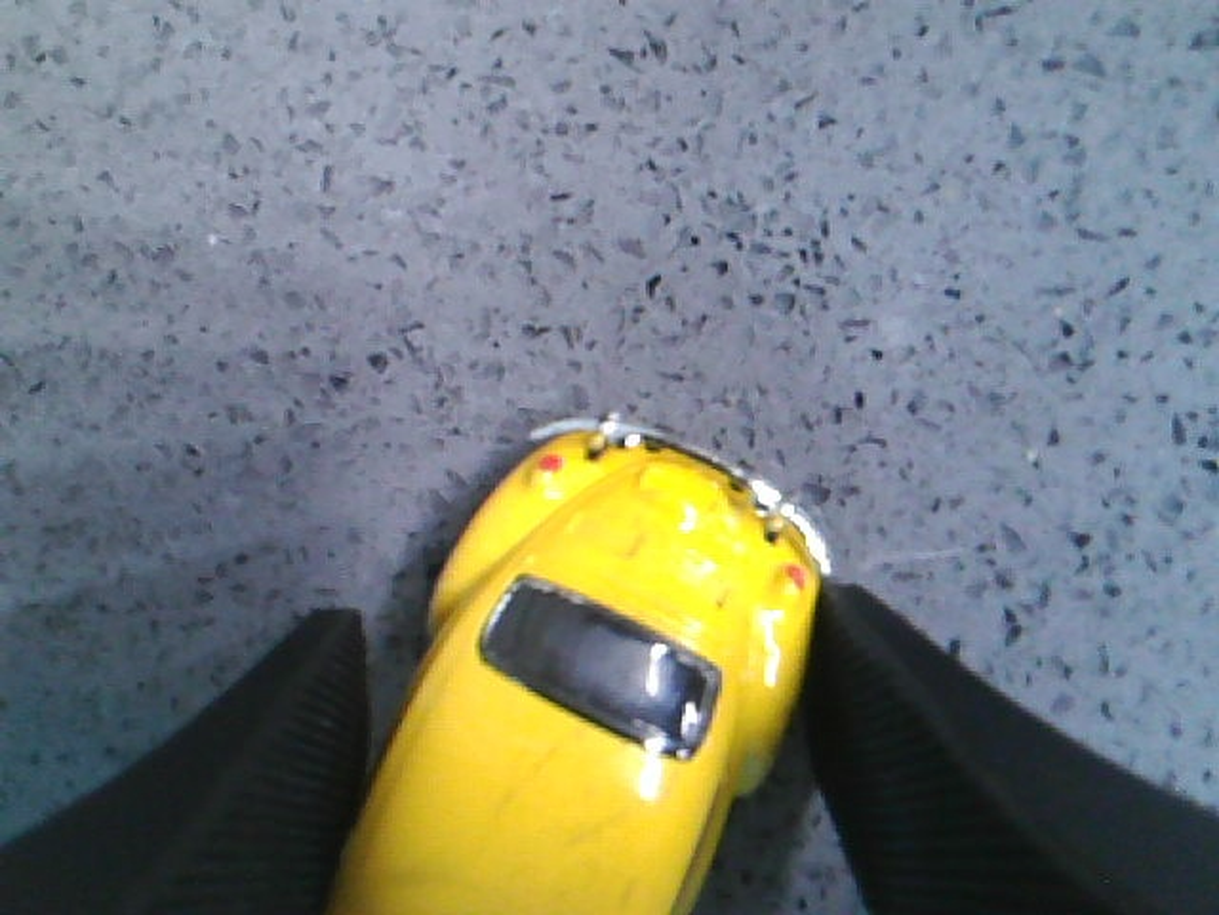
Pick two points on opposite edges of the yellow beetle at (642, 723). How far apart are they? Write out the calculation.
True span ≈ 4.3 cm
Endpoints: (430, 650), (769, 767)
Span in the image = √((769 - 430)² + (767 - 650)²) = 359 px
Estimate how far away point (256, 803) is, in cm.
8.0
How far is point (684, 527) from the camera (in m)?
0.104
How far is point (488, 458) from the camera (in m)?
0.141
